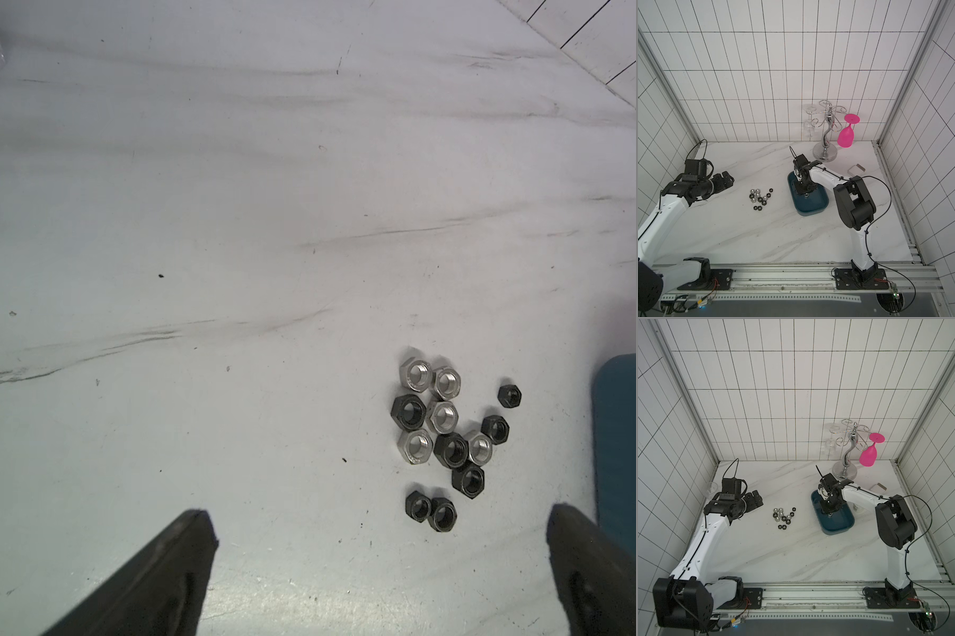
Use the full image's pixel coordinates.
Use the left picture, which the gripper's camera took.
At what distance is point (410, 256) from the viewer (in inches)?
11.39

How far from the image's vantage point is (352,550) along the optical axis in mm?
254

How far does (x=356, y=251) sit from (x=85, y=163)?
0.593ft

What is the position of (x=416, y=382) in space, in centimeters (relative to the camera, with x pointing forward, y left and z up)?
(27.6, -8.0, -4.8)

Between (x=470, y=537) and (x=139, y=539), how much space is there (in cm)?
23.9

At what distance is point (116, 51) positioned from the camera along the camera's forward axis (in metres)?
0.251

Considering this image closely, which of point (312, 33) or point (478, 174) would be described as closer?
point (312, 33)

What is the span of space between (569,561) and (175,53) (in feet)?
1.076

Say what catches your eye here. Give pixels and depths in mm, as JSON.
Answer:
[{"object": "white marble desktop", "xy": [173, 248], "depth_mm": 247}]

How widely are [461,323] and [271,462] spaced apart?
7.28 inches

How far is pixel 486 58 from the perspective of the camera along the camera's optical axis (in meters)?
0.332

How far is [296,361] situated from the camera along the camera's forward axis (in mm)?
258

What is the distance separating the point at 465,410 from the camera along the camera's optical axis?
0.946 ft

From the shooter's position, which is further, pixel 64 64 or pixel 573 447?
pixel 573 447

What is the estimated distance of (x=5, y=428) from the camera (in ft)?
0.716

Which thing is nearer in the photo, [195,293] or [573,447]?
[195,293]

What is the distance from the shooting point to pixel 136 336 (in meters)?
0.237

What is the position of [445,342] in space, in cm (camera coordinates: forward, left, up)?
(29.0, -10.9, -1.9)
